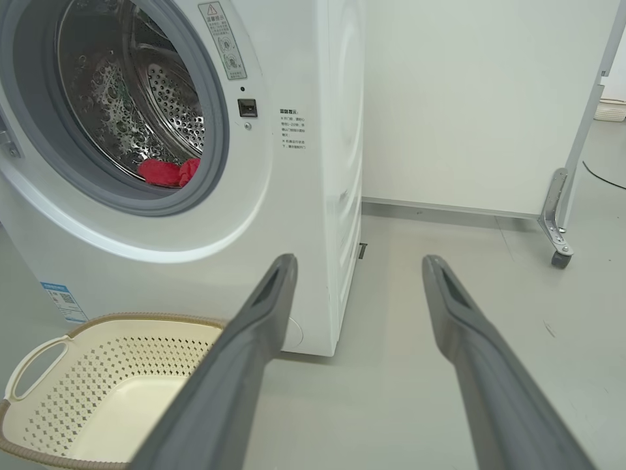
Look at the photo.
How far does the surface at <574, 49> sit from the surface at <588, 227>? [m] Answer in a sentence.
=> Taking depth into account, the surface at <588, 227> and the surface at <574, 49> are 0.581 m apart.
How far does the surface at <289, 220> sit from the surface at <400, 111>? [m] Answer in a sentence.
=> Taking depth into account, the surface at <400, 111> and the surface at <289, 220> are 0.581 m apart.
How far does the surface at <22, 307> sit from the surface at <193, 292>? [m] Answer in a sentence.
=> Taking depth into account, the surface at <193, 292> and the surface at <22, 307> are 0.522 m apart.
